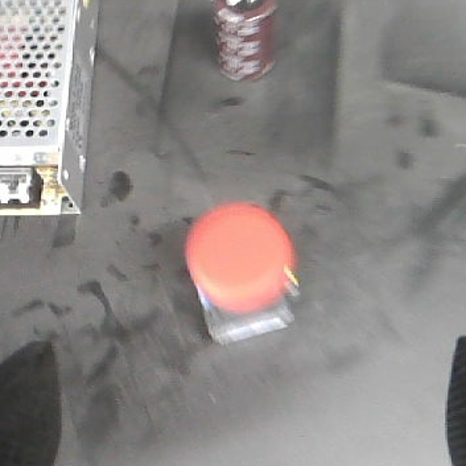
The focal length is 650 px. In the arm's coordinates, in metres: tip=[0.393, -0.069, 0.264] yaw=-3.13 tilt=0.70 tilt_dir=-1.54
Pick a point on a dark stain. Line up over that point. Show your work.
Dark stain: pixel (66, 227)
Where the gripper would land: (255, 416)
Gap right in the image ≈ -0.094 m
Gap up in the image ≈ 0.090 m
Image right, in the arm's axes = (cos(yaw), sin(yaw)) = (cos(-3.13), sin(-3.13)) = (-1.000, -0.012)
Image up, in the arm's axes = (-sin(yaw), cos(yaw)) = (0.012, -1.000)
Move = gap right × image right + gap up × image up = -0.094 × (-1.000, -0.012) + 0.090 × (0.012, -1.000) = (0.095, -0.089) m
Target = tip + move = (0.393, -0.069) + (0.095, -0.089) = (0.488, -0.158) m
Length of the move = √(0.095² + (-0.089)²) = 0.130 m
Lined up before moving (within 0.02 m)? 0.130 ≥ 0.02, so no
